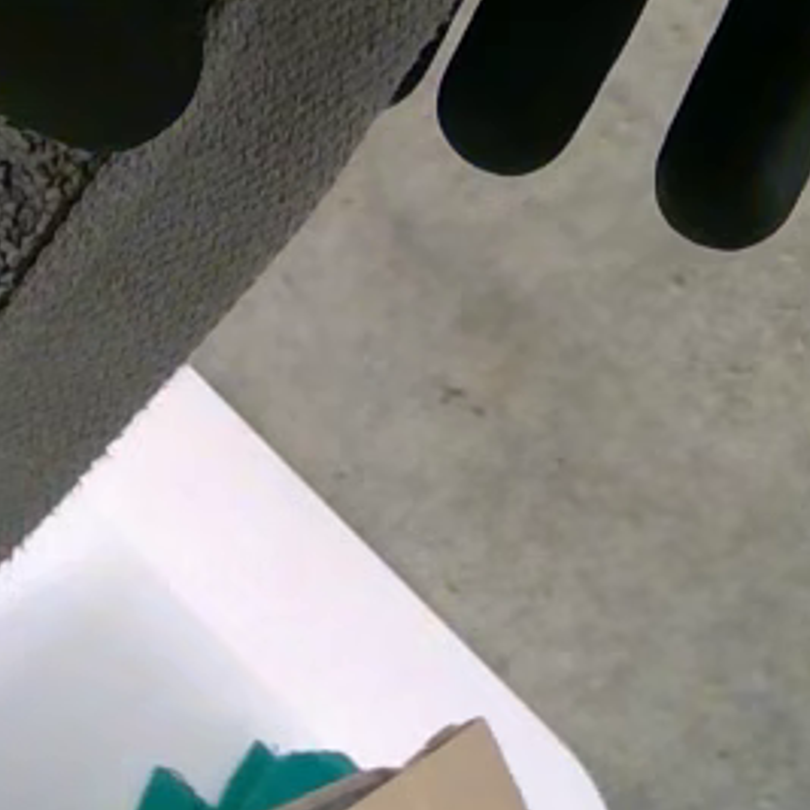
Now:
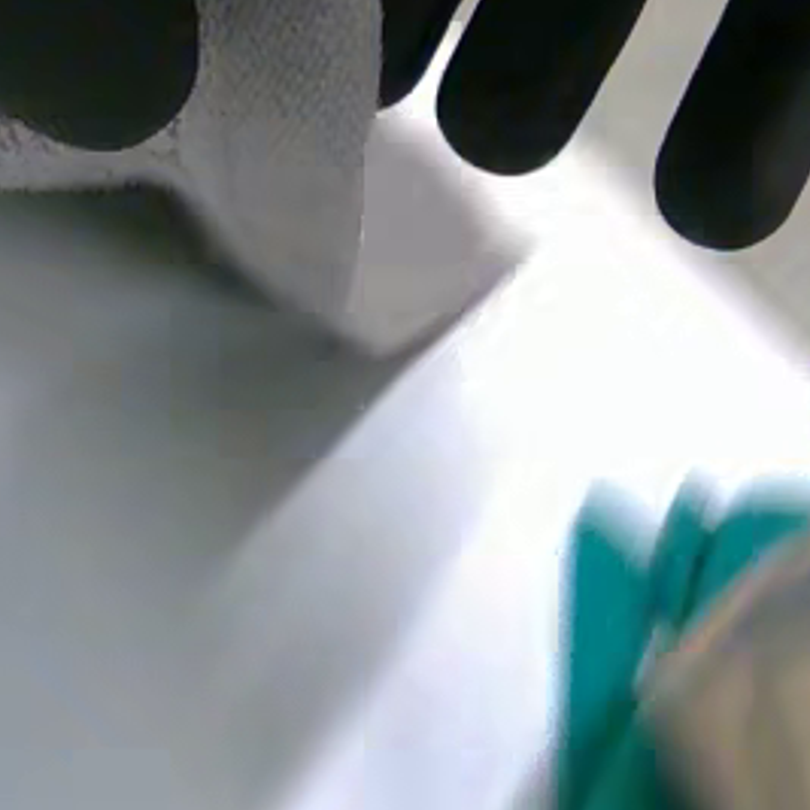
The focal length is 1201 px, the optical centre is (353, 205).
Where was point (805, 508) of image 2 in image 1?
[336, 757]
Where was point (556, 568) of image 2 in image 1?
out of view
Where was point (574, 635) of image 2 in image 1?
out of view
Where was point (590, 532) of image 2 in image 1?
[164, 785]
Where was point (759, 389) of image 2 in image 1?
[377, 631]
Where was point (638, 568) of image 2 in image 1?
out of view
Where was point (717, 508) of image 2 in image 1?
[298, 748]
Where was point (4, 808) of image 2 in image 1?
out of view
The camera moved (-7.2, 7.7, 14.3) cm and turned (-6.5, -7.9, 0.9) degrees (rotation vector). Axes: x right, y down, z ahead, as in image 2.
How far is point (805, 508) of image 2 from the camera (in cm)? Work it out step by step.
Same point in image 1: (336, 757)
Lens distortion: small
Without the rotation = (336, 757) rotated by (6.5, 7.9, -0.9) degrees = (507, 602)
Shift in x = 507 - 805 = -298 px
Pixels from centre = 507 - 353 = 154 px
Depth = (focal length * move right - pixels from centre * move ahead) / shift = (1201 * (-7.2) - 154 * 14.3) / (-298) = (-8647.2 - 2202.2) / (-298) = -10849.4 / (-298) = 36.4 cm
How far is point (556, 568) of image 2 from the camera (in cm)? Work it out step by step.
Same point in image 1: out of view, so can't triangulate
Depth ~ 33.0 cm
